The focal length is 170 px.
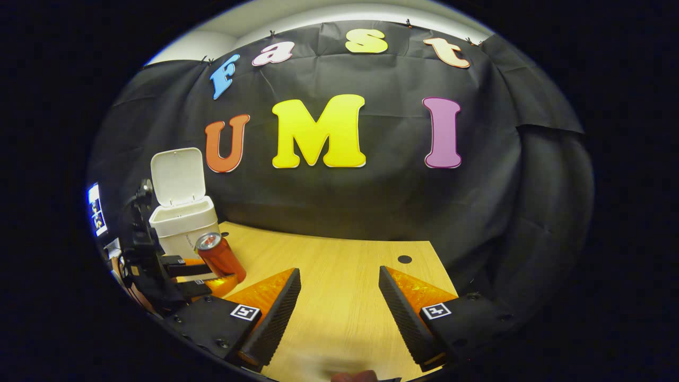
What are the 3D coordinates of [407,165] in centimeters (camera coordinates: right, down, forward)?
(23.0, -12.2, 54.9)

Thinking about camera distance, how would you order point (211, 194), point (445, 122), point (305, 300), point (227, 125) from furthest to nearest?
point (211, 194) → point (227, 125) → point (445, 122) → point (305, 300)

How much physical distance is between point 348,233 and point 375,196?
225mm

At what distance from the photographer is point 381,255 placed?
0.608 meters

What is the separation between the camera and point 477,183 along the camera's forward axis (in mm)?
527

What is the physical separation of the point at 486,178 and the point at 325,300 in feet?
2.539

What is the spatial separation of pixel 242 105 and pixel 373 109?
558mm

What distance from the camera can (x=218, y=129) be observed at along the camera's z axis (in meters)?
0.582

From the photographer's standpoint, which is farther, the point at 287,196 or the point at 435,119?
the point at 287,196

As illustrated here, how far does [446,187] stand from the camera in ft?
1.837

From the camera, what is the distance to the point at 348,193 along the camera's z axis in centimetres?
62.4

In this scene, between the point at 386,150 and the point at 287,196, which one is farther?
the point at 287,196

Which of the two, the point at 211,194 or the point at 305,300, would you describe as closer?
the point at 305,300

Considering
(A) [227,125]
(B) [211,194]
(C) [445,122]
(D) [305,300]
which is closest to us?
(D) [305,300]

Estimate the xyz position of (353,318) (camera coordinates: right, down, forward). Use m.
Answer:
(0.029, 0.353, 0.324)

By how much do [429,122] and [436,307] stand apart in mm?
612

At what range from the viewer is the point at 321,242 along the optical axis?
0.706 metres

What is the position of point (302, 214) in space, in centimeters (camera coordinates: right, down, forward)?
(-16.4, 8.4, 69.1)

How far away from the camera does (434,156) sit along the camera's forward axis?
1.707 ft

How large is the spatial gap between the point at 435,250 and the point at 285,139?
2.762 feet

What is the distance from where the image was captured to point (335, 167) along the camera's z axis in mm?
595

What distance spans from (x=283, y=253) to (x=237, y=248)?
215mm

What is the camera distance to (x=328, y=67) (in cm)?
50.0
